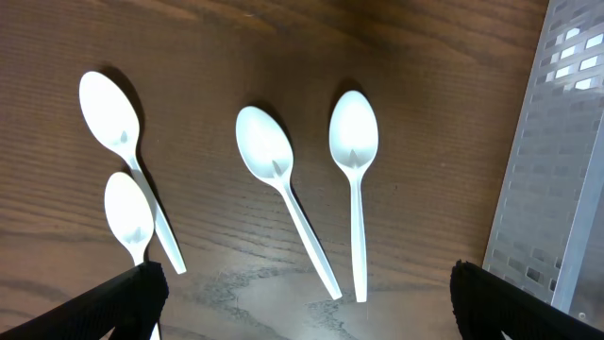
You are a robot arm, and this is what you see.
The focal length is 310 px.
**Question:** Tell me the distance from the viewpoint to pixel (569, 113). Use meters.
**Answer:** Approximately 0.194 meters.

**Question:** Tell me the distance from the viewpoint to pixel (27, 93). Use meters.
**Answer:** Approximately 0.240 meters.

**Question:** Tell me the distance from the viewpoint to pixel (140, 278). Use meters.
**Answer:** Approximately 0.083 meters.

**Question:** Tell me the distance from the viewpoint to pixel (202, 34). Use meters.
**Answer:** Approximately 0.239 meters.

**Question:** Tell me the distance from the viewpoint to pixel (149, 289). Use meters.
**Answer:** Approximately 0.087 meters.

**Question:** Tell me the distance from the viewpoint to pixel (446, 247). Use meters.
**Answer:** Approximately 0.249 meters.

